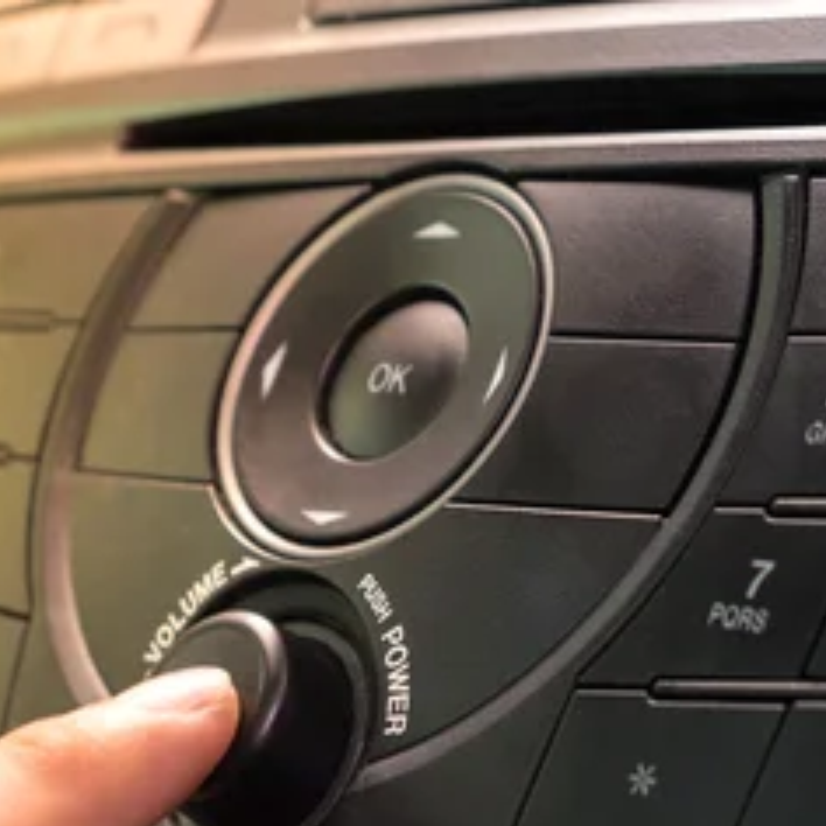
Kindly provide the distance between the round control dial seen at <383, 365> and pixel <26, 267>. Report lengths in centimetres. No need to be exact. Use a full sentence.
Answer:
distance from the round control dial seen at <383, 365> to pixel <26, 267> is roughly 6 centimetres
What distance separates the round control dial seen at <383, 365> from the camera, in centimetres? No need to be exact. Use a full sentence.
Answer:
In camera coordinates, the round control dial seen at <383, 365> has a depth of 35 centimetres.
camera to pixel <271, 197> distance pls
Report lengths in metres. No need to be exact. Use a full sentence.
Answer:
Relative to the camera, pixel <271, 197> sits at a depth of 0.37 metres.
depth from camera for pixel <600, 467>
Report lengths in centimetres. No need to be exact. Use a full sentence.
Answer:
The depth of pixel <600, 467> is 33 centimetres.
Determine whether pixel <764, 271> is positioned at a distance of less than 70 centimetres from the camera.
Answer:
Yep.
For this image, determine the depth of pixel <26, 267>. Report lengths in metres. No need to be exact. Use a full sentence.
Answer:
Looking through the camera, pixel <26, 267> is about 0.39 metres away.
